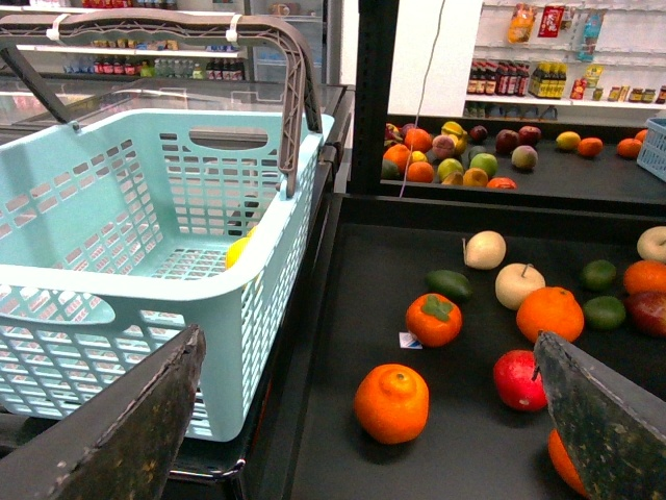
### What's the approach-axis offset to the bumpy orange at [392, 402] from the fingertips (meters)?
Something like 0.25 meters.

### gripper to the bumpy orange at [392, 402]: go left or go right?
Looks like right.

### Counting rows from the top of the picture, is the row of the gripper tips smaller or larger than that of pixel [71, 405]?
The row number is smaller for the gripper tips.

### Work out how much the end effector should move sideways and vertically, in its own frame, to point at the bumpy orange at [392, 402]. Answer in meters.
Go 0.06 meters to the right and 0.32 meters down.

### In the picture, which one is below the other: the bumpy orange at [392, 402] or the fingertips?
In the picture, the bumpy orange at [392, 402] is below the fingertips.

